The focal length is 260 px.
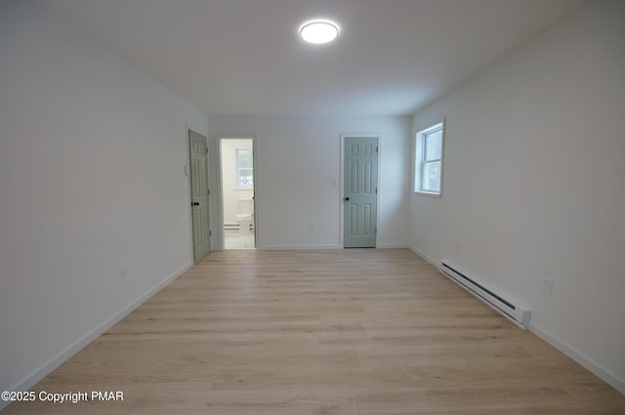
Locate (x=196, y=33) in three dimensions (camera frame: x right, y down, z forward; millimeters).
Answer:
(-903, -1357, 1999)

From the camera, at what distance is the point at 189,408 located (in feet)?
4.73

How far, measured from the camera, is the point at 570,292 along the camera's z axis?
1.87 meters

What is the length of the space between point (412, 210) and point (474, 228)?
181 cm

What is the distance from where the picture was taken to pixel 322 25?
192 cm

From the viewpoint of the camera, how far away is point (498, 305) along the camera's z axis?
2469 mm

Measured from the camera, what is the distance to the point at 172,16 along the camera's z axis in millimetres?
1785

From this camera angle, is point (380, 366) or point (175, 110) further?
point (175, 110)

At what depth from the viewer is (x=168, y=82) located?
3.02 metres

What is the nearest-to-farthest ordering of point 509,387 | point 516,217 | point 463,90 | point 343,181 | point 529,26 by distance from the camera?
point 509,387
point 529,26
point 516,217
point 463,90
point 343,181

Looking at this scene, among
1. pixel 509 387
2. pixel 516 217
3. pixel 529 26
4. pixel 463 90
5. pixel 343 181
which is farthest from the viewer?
pixel 343 181

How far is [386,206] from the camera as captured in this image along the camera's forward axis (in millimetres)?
4871

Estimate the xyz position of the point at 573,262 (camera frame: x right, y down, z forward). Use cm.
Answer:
(188, 39, 184)

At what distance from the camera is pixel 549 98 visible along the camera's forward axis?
202 centimetres

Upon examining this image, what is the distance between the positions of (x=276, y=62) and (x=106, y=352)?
284cm

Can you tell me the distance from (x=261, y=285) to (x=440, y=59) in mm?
3141

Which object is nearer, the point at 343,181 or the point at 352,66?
the point at 352,66

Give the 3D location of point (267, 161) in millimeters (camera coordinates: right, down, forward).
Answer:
(-837, -846, 4719)

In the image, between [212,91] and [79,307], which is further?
[212,91]

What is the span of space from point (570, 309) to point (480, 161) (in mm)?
1581

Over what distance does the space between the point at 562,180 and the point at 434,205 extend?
6.66ft

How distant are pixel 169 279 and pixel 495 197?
154 inches

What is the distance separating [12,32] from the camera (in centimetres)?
152
